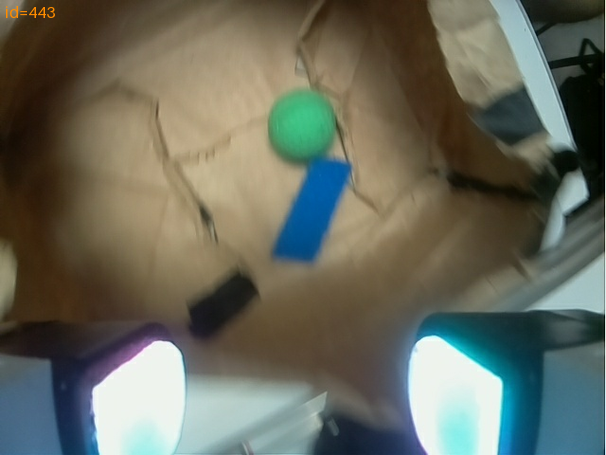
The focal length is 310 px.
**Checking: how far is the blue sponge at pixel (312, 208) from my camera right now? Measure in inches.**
7.7 in

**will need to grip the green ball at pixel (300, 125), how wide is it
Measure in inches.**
1.5 in

